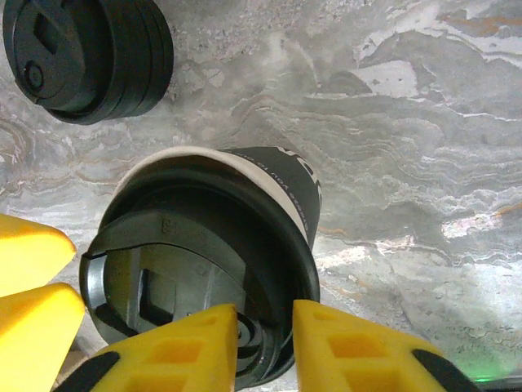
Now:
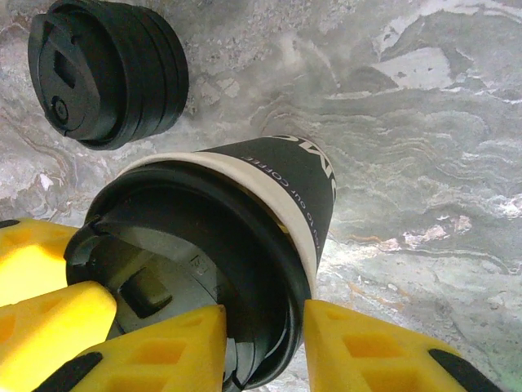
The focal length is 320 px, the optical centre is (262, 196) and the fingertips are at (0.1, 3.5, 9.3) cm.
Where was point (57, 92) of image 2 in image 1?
[34, 57]
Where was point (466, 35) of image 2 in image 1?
[432, 54]
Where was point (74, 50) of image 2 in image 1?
[63, 14]
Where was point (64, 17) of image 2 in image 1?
out of view
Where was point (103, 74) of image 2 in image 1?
[91, 45]
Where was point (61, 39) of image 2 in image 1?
[48, 1]
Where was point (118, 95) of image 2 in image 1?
[103, 70]
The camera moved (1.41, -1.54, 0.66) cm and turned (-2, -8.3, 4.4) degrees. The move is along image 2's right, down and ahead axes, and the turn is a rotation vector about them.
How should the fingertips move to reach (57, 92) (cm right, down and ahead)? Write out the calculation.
In image 1: (34, 57)
Lens distortion: small
With the camera's turn undone = (34, 57) rotated by (2, 8.3, -4.4) degrees = (86, 71)
Shift in x = 86 - 57 = 29 px
Pixels from centre = 86 - 262 = -176 px
Depth = (focal length * move right - pixels from centre * move ahead) / shift = (320 * 1.41 - (-176) * 0.66) / 29 = (451.2 - (-116.16)) / 29 = 567.36 / 29 = 19.6 cm
Right of the camera = (x - centre x) * depth / focal length = (57 - 262) * 19.6 / 320 = -12.6 cm
Down from the camera = (y - centre y) * depth / focal length = (92 - 196) * 19.6 / 320 = -6.4 cm
From the fingertips = (right, down, depth) - fingertips = (-12.6, -6.4, 19.6) - (0.1, 3.5, 9.3) = (-12.7, -9.9, 10.3) cm
Between the fingers? no
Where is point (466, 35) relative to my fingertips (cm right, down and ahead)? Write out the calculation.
In image 1: (432, 54)
Lens distortion: small
With the camera's turn undone = (432, 54) rotated by (2, 8.3, -4.4) degrees = (487, 10)
Shift in y = 10 - 35 = -25 px
Pixels from centre = 10 - 196 = -186 px
Depth = (focal length * move down - pixels from centre * move ahead) / shift = (320 * (-1.54) - (-186) * 0.66) / (-25) = (-492.8 - (-122.76)) / (-25) = -370.04 / (-25) = 14.8 cm
Right of the camera: about 9.6 cm
Down from the camera: about -7.5 cm
From the fingertips = (right, down, depth) - fingertips = (9.6, -7.5, 14.8) - (0.1, 3.5, 9.3) = (9.5, -11.0, 5.5) cm
Between the fingers? no
